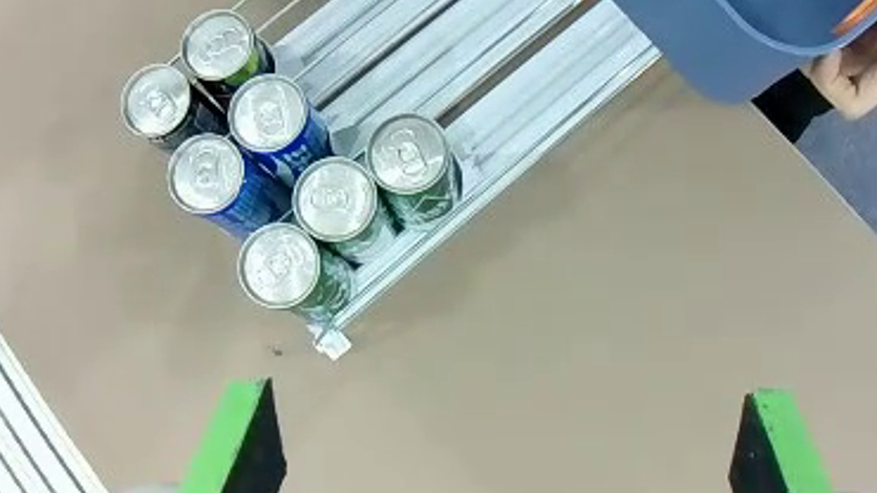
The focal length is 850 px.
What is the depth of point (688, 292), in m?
0.64
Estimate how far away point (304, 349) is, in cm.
62.9
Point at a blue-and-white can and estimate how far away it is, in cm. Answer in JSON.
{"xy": [271, 117], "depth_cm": 52.3}
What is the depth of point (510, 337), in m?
0.63
